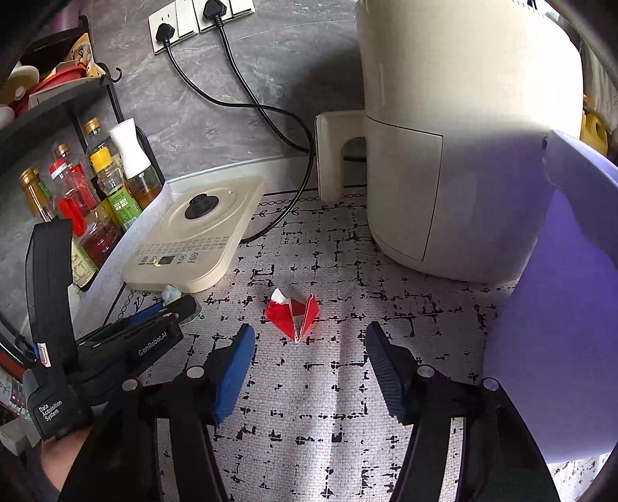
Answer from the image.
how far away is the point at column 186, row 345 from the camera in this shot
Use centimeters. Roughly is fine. 20 centimeters
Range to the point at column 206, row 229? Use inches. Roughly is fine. 11 inches
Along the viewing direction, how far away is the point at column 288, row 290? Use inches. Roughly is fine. 9 inches
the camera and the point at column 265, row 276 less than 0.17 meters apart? no
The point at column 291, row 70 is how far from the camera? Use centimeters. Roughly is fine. 25 centimeters
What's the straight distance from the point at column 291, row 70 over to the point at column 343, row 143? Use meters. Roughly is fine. 0.16 meters
